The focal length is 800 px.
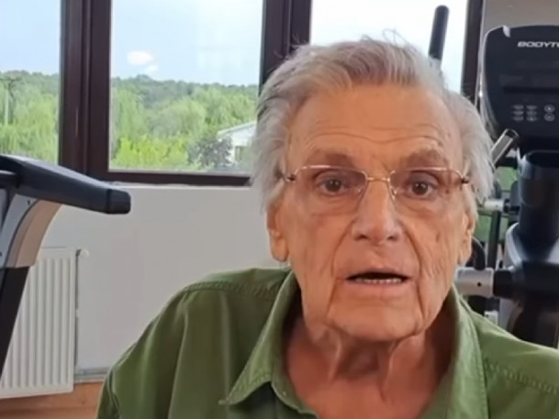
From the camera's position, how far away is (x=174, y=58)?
3368 millimetres

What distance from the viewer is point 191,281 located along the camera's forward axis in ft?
10.9

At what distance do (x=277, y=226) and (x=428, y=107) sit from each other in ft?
0.87

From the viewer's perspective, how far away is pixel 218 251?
3.31 metres

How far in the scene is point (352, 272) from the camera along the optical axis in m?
1.01

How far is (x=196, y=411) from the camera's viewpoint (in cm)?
108

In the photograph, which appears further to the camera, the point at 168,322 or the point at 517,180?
the point at 517,180

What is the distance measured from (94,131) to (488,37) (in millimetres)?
1793

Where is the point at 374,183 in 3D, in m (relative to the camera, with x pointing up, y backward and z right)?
(0.03, -1.02, 0.12)

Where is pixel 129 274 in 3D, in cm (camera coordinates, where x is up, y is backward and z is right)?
(-26, -318, -60)

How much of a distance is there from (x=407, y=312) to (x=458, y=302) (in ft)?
0.47

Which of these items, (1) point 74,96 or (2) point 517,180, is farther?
(1) point 74,96

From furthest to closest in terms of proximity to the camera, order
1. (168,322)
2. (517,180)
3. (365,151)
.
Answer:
1. (517,180)
2. (168,322)
3. (365,151)

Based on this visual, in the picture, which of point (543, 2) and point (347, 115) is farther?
point (543, 2)

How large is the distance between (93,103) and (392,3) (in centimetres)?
140

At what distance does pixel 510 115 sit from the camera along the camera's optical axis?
204 cm

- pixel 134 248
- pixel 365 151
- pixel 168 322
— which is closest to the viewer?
pixel 365 151

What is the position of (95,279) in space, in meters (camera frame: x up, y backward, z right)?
(-0.27, -3.13, -0.72)

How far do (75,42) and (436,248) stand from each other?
2.53 meters

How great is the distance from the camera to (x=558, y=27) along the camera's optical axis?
80.3 inches

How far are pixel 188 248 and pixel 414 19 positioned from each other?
1.46m

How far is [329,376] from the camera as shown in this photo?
1114 millimetres

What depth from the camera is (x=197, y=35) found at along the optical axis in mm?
3391
